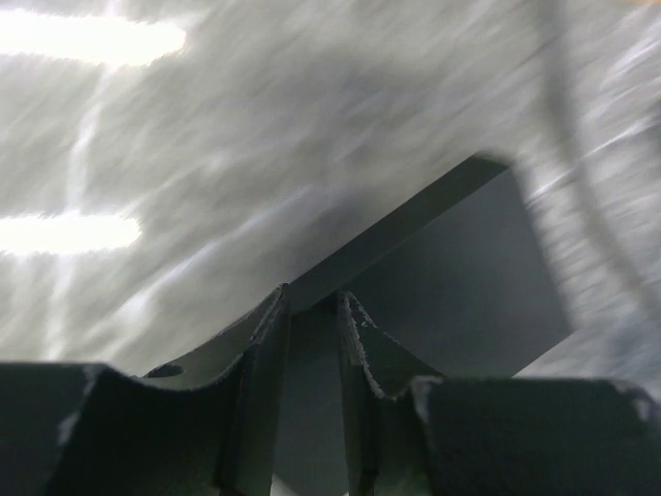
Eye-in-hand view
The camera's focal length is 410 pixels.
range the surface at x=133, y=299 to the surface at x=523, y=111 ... 18.0 cm.
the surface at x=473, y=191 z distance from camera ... 16.6 cm.
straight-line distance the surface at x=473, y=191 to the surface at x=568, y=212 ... 7.0 cm.
